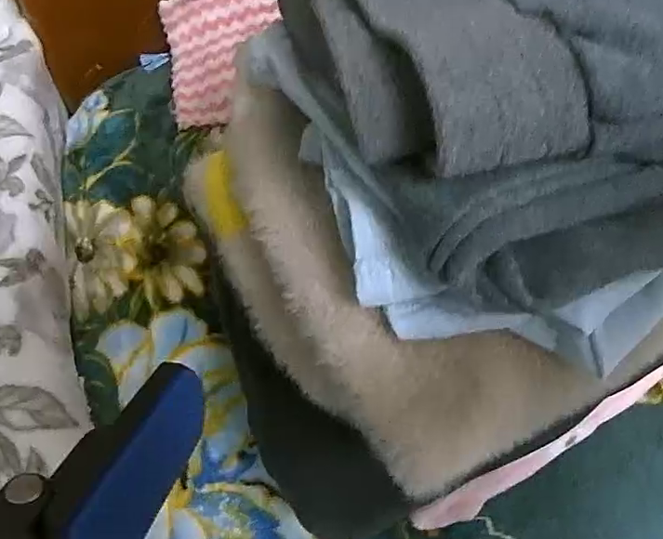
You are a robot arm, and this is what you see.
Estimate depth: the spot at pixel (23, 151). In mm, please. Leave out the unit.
344
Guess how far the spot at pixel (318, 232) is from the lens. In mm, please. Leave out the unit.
194
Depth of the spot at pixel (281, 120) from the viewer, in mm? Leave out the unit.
221
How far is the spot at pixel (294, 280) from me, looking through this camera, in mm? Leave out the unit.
189
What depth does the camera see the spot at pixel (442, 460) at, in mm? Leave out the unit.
174
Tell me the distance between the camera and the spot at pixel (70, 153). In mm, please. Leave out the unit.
429
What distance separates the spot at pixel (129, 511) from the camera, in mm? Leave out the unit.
84
